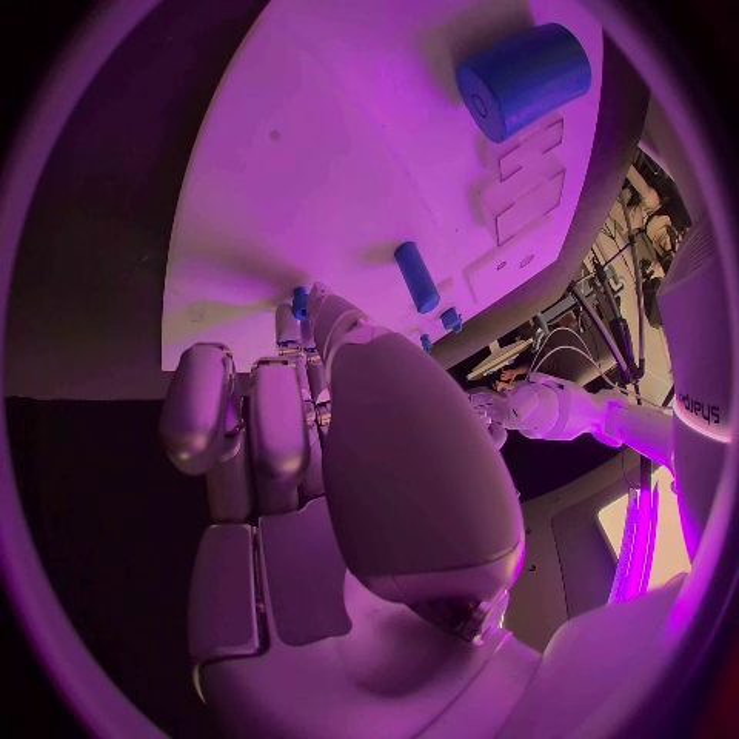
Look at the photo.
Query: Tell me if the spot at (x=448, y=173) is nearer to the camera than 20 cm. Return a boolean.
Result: True
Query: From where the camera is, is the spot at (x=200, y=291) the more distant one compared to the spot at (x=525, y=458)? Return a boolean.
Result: False
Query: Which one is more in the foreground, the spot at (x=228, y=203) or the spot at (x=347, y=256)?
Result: Pretty sure it's the spot at (x=228, y=203).
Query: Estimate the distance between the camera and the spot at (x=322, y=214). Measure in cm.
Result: I'd estimate 10.3 cm.
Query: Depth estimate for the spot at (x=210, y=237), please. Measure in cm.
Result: Depth: 8.4 cm.
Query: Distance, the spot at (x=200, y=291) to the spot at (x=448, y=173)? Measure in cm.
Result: 16.7 cm
